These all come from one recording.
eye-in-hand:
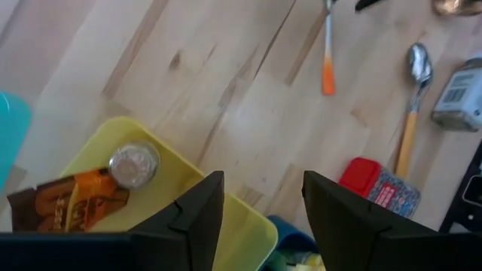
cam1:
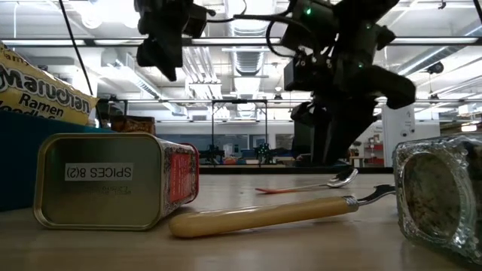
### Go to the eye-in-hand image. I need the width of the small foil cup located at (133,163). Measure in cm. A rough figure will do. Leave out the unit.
4

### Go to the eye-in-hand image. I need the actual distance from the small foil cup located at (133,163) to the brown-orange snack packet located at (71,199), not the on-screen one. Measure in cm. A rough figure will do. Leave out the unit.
5

